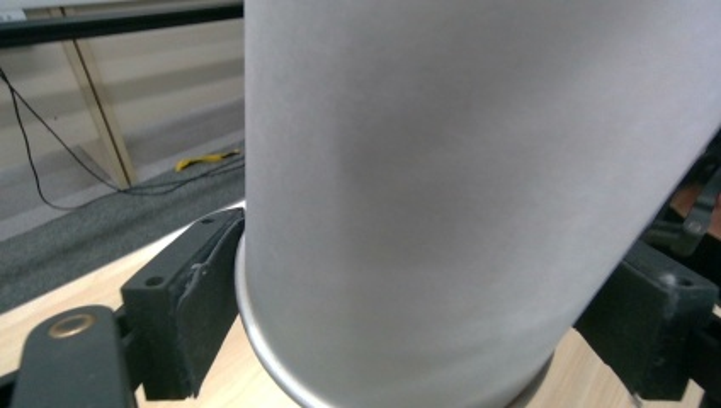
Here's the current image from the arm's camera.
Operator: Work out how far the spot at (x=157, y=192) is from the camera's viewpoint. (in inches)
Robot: 57 inches
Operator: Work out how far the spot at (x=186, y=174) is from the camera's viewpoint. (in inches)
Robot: 62 inches
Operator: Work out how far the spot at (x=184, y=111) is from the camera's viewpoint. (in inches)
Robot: 60 inches
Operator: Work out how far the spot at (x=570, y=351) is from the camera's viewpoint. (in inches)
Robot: 17 inches
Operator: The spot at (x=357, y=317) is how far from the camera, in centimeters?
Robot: 6 centimeters
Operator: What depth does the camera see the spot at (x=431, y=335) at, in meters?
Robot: 0.06 meters
